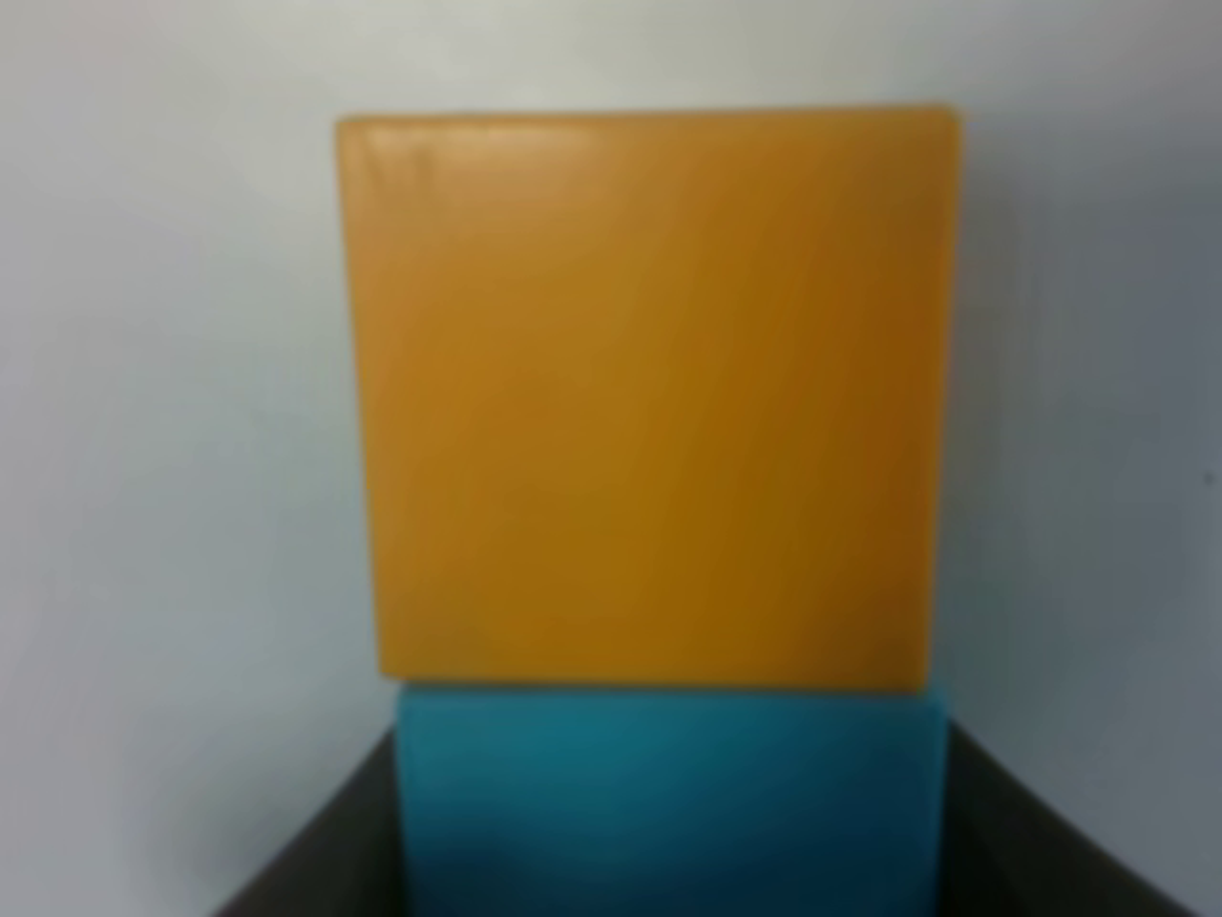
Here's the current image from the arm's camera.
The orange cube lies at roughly 3 inches from the camera.
